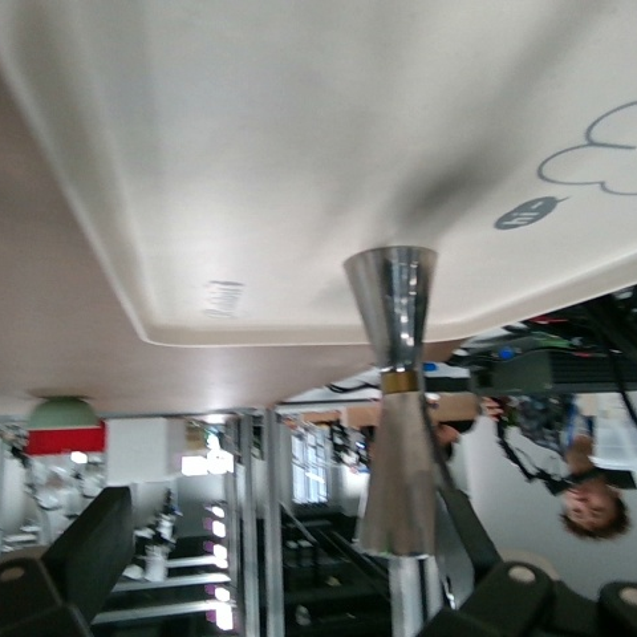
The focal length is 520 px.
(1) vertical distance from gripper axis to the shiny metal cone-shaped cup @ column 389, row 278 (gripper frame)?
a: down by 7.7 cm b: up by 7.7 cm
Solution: b: up by 7.7 cm
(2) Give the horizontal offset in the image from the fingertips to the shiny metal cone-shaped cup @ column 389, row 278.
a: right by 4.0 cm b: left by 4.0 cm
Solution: a: right by 4.0 cm
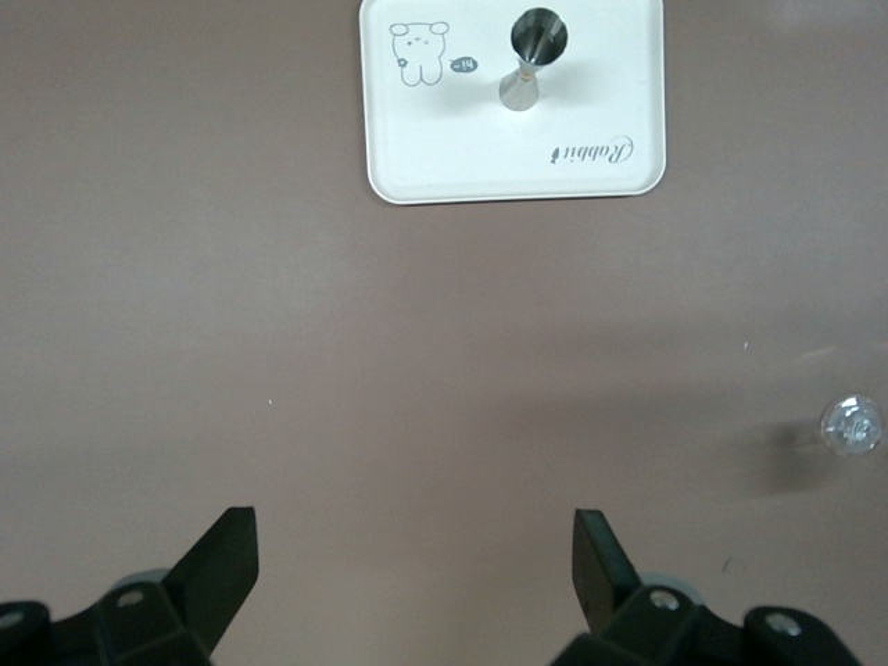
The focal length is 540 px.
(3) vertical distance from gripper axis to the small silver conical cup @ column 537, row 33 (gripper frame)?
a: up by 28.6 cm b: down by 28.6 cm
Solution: a: up by 28.6 cm
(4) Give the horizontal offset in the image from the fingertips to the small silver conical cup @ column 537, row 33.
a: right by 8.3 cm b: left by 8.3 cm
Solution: a: right by 8.3 cm
